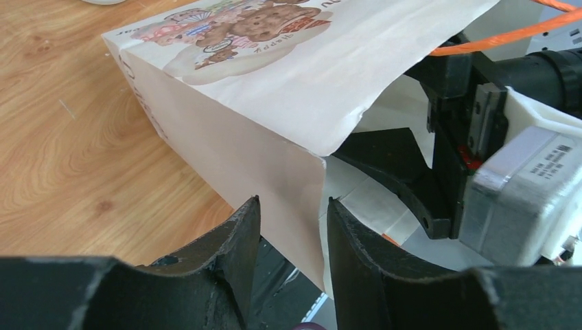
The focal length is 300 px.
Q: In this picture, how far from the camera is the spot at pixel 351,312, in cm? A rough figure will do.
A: About 8 centimetres.
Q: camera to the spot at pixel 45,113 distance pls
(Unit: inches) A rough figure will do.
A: The camera is 11 inches from the spot at pixel 45,113.
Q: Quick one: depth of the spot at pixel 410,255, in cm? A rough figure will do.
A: 8 centimetres.
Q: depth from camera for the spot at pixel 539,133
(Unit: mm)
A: I'd say 106 millimetres.
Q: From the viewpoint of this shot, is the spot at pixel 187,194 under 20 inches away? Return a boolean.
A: True
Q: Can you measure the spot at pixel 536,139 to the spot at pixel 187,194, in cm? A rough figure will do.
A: Close to 32 centimetres.
